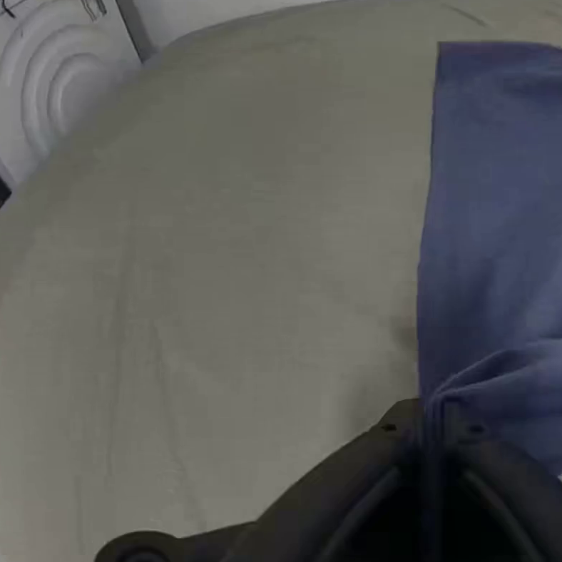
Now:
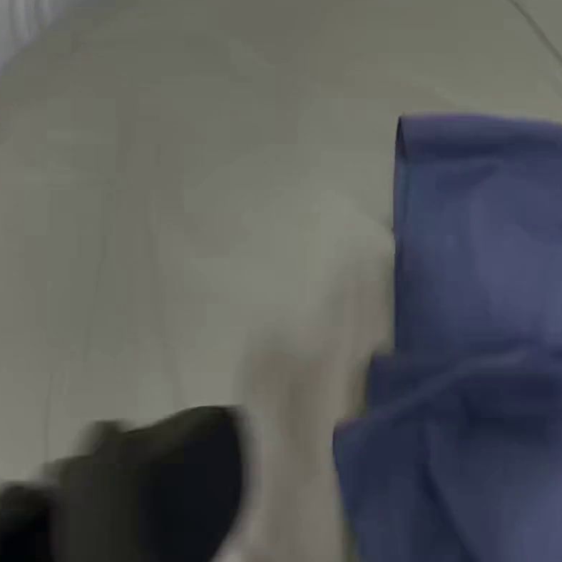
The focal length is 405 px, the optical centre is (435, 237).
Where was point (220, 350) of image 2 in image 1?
[218, 441]
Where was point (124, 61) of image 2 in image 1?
[129, 169]
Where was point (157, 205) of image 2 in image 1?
[161, 308]
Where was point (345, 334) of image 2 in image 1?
[329, 420]
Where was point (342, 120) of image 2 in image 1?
[323, 205]
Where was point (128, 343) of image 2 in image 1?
[141, 437]
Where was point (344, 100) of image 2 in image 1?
[324, 185]
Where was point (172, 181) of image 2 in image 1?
[174, 284]
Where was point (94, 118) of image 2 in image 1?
[105, 227]
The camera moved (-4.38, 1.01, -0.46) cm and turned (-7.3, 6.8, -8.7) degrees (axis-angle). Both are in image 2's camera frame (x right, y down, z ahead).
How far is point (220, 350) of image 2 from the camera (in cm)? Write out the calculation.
Match in image 1: (218, 441)
Lens distortion: too large to triangulate
Depth ≈ 18.4 cm
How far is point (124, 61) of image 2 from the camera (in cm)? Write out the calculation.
Match in image 1: (129, 169)
Lens distortion: too large to triangulate
Depth ≈ 33.7 cm
